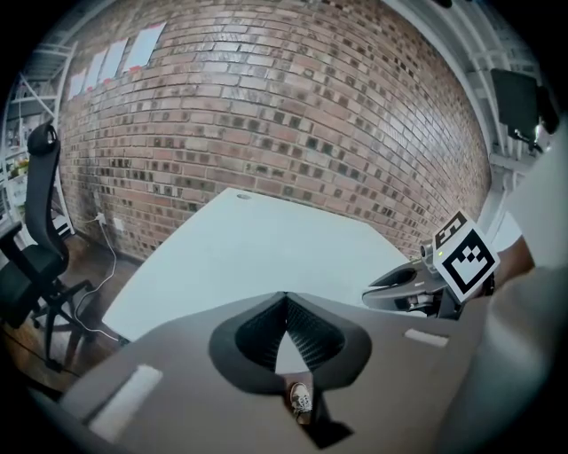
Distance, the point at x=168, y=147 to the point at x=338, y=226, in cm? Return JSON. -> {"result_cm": 84.5}
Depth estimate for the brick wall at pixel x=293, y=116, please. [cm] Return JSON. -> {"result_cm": 46.4}
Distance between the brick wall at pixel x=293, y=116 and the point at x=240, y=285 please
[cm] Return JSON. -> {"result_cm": 62.5}
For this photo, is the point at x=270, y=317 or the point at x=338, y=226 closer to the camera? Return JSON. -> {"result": "point at x=270, y=317"}
